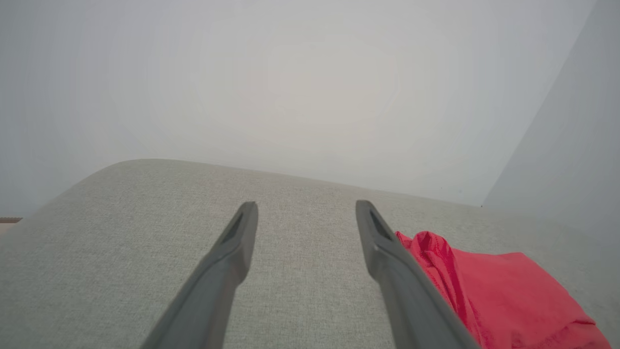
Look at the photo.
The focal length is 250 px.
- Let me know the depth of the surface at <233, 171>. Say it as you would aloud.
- Forty-three centimetres.
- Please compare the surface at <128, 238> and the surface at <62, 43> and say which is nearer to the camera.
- The surface at <128, 238>.
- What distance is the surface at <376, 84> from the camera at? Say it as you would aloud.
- Fifty-eight centimetres.
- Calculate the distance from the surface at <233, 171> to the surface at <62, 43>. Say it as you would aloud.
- Forty-nine centimetres.
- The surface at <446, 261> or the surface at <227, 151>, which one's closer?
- The surface at <446, 261>.
